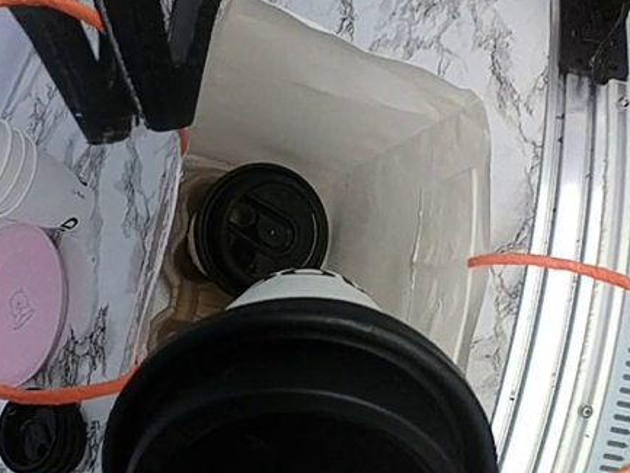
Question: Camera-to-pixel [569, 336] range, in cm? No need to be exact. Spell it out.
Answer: thirty-five centimetres

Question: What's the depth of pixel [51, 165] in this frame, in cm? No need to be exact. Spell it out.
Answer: forty-four centimetres

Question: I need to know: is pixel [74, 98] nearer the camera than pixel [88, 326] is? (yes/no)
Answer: yes

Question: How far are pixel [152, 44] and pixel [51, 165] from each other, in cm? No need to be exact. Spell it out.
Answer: forty-one centimetres

